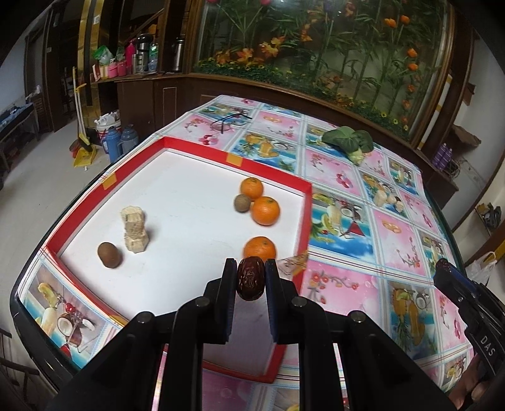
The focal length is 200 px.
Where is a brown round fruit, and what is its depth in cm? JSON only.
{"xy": [242, 203], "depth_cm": 22.7}
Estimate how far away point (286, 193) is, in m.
0.286
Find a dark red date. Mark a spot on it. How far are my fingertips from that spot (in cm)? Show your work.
Where the fingertips would meet: at (250, 264), depth ≈ 13.1 cm
Dark red date: at (250, 277), depth ≈ 10.6 cm
Ahead = object depth - fingertip depth = 10.6 - 13.1 = -2.5 cm
Right of the fingertips ≈ 0.0 cm
Down from the fingertips ≈ 0.1 cm
Straight-line distance = sqrt(ahead^2 + right^2 + down^2) = sqrt((-2.5)^2 + 0.0^2 + 0.1^2) = 2.5 cm
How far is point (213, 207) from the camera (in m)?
0.237
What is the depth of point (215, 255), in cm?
19.3
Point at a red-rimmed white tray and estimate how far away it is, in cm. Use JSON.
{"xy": [303, 221], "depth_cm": 23.9}
